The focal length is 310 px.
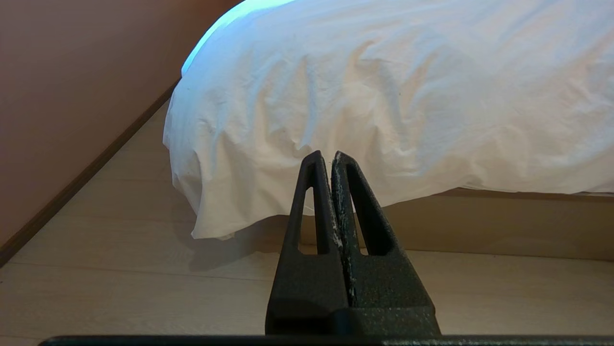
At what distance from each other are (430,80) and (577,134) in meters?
0.257

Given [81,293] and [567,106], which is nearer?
[567,106]

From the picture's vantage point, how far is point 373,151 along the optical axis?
0.551m

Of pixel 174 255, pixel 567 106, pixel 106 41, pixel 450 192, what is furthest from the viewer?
pixel 106 41

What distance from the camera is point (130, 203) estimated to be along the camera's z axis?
1.075 metres

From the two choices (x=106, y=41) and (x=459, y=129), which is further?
(x=106, y=41)

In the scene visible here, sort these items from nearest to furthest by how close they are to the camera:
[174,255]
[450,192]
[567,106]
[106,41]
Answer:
[567,106], [450,192], [174,255], [106,41]

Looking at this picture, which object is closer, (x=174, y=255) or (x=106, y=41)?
(x=174, y=255)

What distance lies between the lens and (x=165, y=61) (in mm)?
1660

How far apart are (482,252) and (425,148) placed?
537mm

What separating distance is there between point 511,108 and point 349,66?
270 mm

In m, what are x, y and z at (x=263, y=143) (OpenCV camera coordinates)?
(-0.084, -0.054, 0.561)

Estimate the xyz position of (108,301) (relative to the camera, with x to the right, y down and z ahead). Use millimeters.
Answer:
(-530, 334, 811)

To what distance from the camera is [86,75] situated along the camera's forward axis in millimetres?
1157

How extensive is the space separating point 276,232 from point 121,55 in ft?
3.489

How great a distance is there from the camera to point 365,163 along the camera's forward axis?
1.843 feet

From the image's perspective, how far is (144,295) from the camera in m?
0.817

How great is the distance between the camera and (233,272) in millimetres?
852

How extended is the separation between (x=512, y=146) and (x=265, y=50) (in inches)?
17.89

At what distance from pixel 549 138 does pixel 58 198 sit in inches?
54.26

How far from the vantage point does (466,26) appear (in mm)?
545

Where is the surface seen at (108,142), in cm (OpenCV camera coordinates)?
(-83.4, -12.8, 127.6)

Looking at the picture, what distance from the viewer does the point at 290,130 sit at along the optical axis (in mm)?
553
